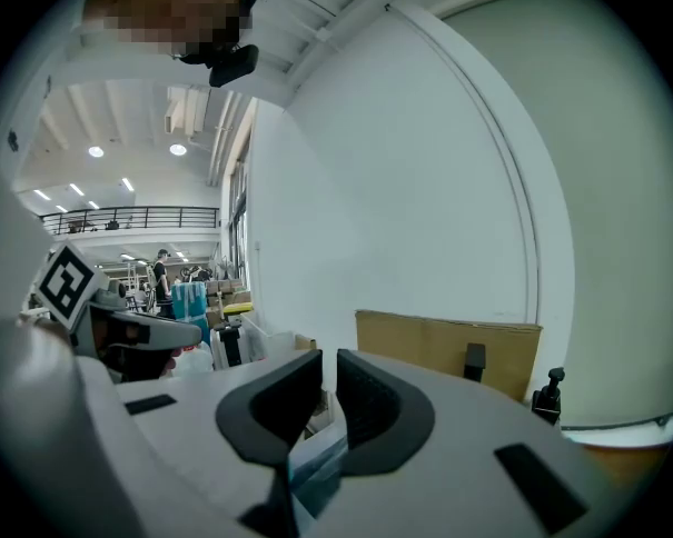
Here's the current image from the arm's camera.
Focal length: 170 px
which is nearer, the point at column 457, row 372 or the point at column 255, row 291
=> the point at column 457, row 372
which is nearer, the point at column 213, row 215 or the point at column 305, row 171
=> the point at column 305, row 171
which is nearer, the point at column 210, row 367 or the point at column 423, row 241
=> the point at column 423, row 241
Need depth of the point at column 404, row 248 from the camera.
=> 0.526 m
If you stretched a string from the point at column 457, row 372 straight to the point at column 210, row 367, how long would it be?
=> 1.268 m
In the actual world, the point at column 255, row 291 is how far from the point at column 404, row 248?
=> 1.693 m
Not the pixel distance, the real one: how far is the point at column 213, row 215 from the point at column 423, row 241?
=> 6.336 m
